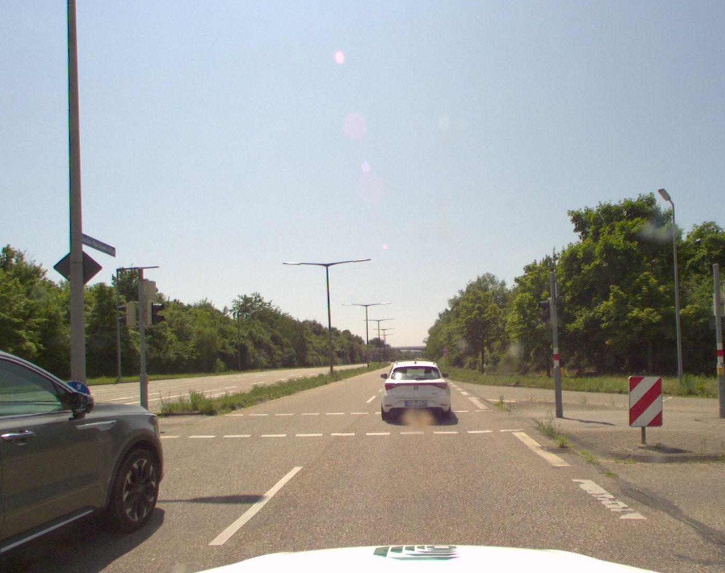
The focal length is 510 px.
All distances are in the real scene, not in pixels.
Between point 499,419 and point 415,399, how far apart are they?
213 cm

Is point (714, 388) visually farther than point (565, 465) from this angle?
Yes

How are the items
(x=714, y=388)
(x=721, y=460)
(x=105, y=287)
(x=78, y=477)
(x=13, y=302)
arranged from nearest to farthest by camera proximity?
(x=78, y=477)
(x=721, y=460)
(x=714, y=388)
(x=13, y=302)
(x=105, y=287)

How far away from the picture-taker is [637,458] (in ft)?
22.1

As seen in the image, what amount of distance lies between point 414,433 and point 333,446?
6.40ft

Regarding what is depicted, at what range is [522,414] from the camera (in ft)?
40.8

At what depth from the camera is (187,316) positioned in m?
69.0

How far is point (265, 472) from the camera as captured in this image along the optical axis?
22.1ft

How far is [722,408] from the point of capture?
1241cm

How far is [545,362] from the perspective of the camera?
123ft

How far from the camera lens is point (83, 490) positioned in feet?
13.1

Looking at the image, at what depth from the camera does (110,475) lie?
4.27m

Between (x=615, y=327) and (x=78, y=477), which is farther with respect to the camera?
(x=615, y=327)

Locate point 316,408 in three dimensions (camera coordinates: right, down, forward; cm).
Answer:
(-136, 375, 1551)

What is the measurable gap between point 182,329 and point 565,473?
61.9 metres

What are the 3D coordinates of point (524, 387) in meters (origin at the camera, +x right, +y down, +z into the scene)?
(7.70, 4.69, 23.04)

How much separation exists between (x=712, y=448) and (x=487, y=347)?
34.5 m

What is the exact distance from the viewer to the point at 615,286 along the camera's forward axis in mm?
27091

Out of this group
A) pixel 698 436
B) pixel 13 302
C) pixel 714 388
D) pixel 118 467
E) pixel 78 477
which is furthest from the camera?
pixel 13 302

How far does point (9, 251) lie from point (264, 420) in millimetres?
46239

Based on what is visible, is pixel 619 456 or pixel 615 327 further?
pixel 615 327

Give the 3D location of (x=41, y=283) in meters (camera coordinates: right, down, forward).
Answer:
(-25.48, 0.03, 43.85)

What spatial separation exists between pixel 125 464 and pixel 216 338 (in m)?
63.1
